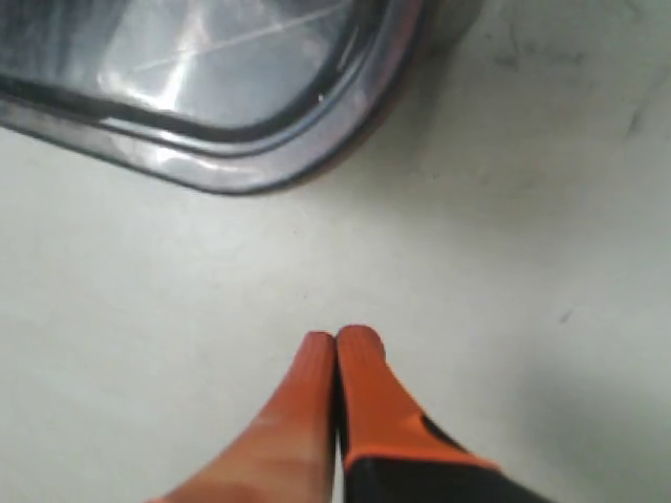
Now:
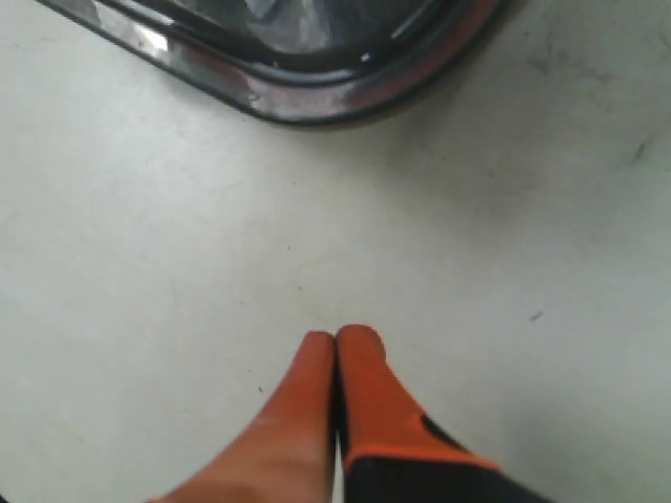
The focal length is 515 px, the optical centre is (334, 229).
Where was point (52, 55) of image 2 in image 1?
[57, 162]
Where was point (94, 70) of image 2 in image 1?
[96, 167]
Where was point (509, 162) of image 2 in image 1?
[501, 165]
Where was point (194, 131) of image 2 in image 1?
[195, 203]
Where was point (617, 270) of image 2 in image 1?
[640, 252]
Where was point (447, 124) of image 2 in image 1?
[431, 141]
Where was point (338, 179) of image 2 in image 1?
[337, 219]
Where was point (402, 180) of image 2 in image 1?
[399, 207]
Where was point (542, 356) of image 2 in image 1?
[584, 359]
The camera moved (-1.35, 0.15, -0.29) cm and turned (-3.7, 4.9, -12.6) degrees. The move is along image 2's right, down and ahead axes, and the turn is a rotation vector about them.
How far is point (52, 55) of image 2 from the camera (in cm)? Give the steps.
Match in image 1: (57, 162)
Lens distortion: small
With the camera's turn undone = (57, 162) rotated by (3.7, -4.9, 12.6) degrees = (20, 56)
Shift in x = 20 - 52 = -32 px
Pixels from centre = 20 - 334 = -314 px
Depth = (focal length * move right - pixels from centre * move ahead) / shift = (515 * (-1.35) - (-314) * (-0.29)) / (-32) = (-695.25 - 91.06) / (-32) = -786.31 / (-32) = 24.6 cm
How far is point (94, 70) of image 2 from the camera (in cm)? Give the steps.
Match in image 1: (96, 167)
Lens distortion: small
With the camera's turn undone = (96, 167) rotated by (3.7, -4.9, 12.6) degrees = (61, 71)
Shift in x = 61 - 94 = -33 px
Pixels from centre = 61 - 334 = -273 px
Depth = (focal length * move right - pixels from centre * move ahead) / shift = (515 * (-1.35) - (-273) * (-0.29)) / (-33) = (-695.25 - 79.17) / (-33) = -774.42 / (-33) = 23.5 cm
